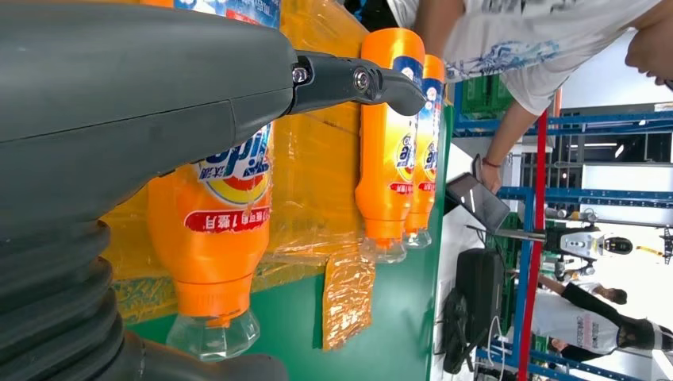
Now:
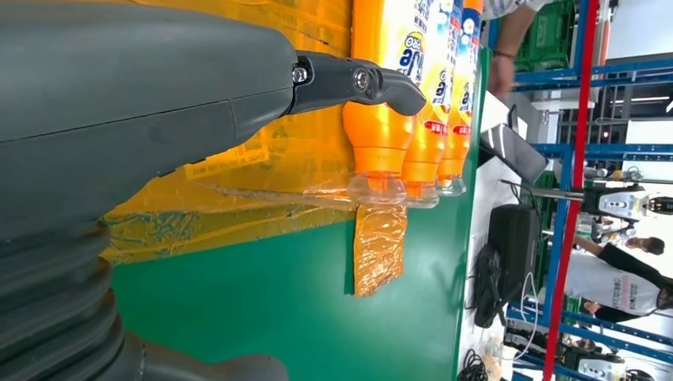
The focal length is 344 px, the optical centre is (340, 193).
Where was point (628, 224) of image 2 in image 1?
[587, 263]
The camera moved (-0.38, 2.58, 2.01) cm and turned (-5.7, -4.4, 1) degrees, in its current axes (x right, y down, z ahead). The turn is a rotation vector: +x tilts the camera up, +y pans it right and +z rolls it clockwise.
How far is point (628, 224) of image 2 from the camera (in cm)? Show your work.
In image 1: (587, 263)
Lens distortion: small
With the camera's turn undone = (587, 263) rotated by (5.7, 4.4, -1) degrees = (626, 226)
Disparity in x = 626 - 628 = -2 px, too small to triangulate
Depth by eye ≈ 311.2 cm
